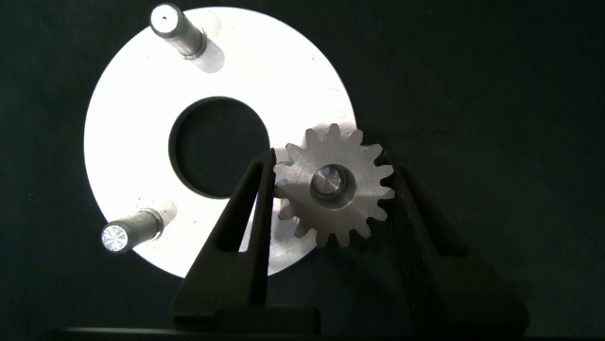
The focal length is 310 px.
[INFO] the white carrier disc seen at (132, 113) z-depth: 6.0 inches.
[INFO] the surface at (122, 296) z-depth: 6.5 inches.
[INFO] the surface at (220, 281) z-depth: 2.8 inches.
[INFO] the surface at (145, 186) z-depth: 6.1 inches.
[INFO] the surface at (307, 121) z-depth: 6.0 inches.
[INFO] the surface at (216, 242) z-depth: 3.1 inches.
